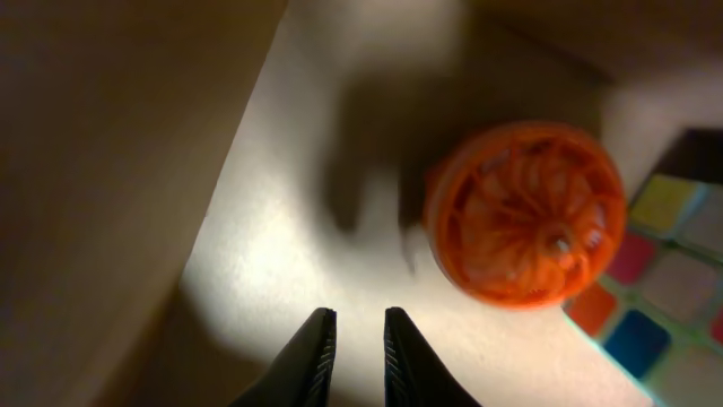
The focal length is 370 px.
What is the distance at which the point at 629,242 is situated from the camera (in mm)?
113

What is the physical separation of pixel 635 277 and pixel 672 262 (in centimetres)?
1.0

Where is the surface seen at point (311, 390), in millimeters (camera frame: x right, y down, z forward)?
(-9, 35, 67)

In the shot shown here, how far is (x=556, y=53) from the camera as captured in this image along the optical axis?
0.353 feet

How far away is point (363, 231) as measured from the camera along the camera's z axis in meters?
0.121

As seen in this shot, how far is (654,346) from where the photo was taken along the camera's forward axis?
9.4 centimetres

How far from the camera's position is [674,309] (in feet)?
0.307

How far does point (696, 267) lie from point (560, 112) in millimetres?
54

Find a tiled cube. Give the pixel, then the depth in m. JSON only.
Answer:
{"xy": [667, 282], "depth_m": 0.098}

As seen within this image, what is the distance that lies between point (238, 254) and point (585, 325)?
11.5cm

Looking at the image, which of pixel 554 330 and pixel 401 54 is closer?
pixel 401 54

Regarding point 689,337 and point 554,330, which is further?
point 554,330

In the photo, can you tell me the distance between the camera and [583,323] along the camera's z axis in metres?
0.117

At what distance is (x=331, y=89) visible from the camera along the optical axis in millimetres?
110

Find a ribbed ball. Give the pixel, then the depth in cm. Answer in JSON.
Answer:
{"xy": [525, 215], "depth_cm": 9.4}

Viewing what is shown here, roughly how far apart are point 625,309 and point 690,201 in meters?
0.035

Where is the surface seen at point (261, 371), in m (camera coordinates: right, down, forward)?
(-0.036, 0.062, 0.135)

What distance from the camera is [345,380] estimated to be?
136mm

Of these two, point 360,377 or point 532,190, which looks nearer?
point 532,190
